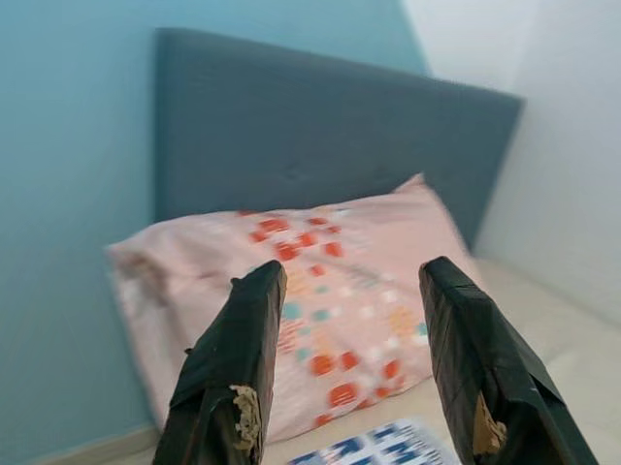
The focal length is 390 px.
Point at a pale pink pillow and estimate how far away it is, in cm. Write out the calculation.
Pixel: (352, 343)
Endpoints: (284, 210), (323, 423)
Apparent span = sqrt((323 - 284)**2 + (423 - 210)**2) = 217 px
Real span ~ 33.0 cm
Depth = focal length * real span / apparent span = 390 * 33.0 / 217 = 59.3 cm
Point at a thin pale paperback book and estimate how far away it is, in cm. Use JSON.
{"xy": [404, 441], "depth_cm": 51.2}
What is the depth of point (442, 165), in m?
0.905
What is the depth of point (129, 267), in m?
0.573
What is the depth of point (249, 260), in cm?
55.3
